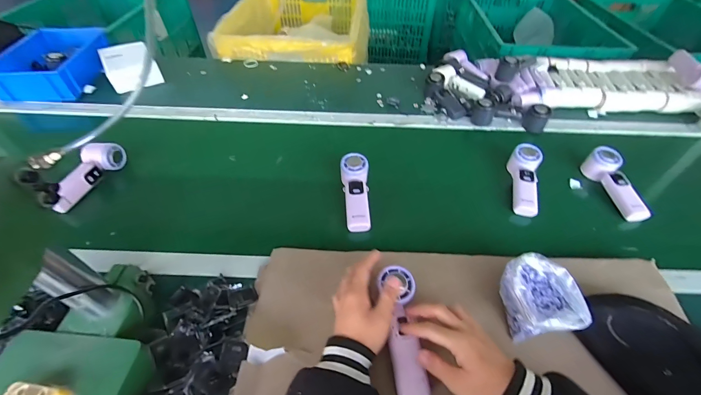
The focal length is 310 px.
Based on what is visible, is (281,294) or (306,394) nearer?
(306,394)

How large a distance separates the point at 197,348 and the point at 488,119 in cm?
77.5

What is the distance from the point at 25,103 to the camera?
33.12 inches

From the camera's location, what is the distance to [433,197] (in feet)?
2.863

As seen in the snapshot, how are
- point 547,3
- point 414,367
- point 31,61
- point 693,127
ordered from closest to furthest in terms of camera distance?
1. point 414,367
2. point 693,127
3. point 31,61
4. point 547,3

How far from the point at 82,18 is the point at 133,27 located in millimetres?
425

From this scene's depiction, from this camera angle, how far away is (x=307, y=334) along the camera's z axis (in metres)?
0.452

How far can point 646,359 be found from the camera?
40.2cm

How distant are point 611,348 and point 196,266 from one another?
634mm

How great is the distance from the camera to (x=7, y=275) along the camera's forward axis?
260mm

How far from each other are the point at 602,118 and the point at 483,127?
1.141 ft

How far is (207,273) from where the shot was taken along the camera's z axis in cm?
51.7

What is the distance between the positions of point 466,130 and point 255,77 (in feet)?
2.085

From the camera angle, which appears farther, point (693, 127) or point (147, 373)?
point (693, 127)

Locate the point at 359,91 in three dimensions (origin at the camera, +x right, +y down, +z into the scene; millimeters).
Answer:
(27, -310, 903)

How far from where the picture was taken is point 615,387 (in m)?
0.413

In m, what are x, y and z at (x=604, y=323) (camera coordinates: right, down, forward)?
(0.363, 0.180, 0.439)

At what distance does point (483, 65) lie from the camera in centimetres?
91.3

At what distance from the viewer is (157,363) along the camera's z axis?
16.57 inches

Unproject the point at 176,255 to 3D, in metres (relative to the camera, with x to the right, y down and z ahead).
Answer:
(-0.297, 0.098, 0.541)

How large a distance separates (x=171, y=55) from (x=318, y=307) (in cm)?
138.3

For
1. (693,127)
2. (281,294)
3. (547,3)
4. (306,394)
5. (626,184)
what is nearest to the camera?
(306,394)

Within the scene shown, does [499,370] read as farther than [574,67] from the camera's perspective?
No
